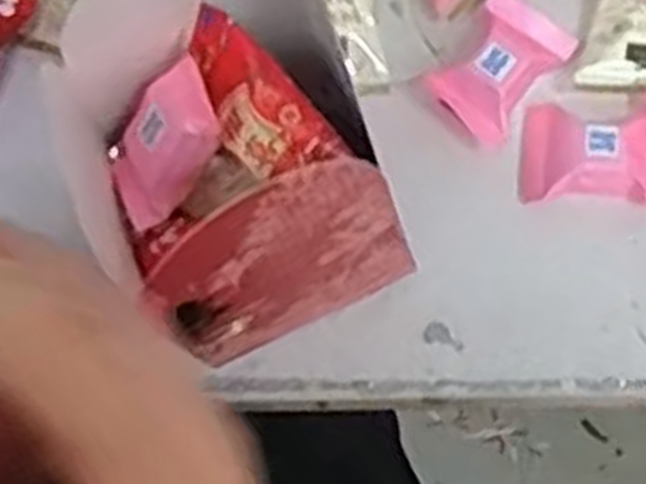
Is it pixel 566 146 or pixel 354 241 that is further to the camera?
pixel 566 146

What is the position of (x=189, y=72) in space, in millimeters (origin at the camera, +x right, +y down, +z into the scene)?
(-38, -49, 330)

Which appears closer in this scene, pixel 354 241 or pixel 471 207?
pixel 354 241

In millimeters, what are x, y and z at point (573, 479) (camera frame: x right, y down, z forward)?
(239, 228, 1053)

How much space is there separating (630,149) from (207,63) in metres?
0.148

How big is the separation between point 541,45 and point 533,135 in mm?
33

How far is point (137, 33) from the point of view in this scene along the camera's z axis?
0.325 metres

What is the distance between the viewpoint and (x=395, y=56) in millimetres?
411

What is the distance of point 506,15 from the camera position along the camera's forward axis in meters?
0.396

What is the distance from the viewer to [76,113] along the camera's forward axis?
0.339 meters

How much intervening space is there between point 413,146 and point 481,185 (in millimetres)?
28

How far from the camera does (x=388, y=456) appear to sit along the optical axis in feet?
2.406

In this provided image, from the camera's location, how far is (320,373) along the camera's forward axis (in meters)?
0.378

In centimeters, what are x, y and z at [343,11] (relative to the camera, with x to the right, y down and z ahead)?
(0.8, -8.2, 40.2)

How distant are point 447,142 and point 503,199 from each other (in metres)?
0.029

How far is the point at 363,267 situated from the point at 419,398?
0.055m

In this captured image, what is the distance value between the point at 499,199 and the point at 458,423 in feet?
2.330

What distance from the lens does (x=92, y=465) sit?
0.195 meters

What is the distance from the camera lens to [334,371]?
1.240ft

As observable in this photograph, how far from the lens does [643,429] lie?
1060mm

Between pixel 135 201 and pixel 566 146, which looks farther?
pixel 566 146
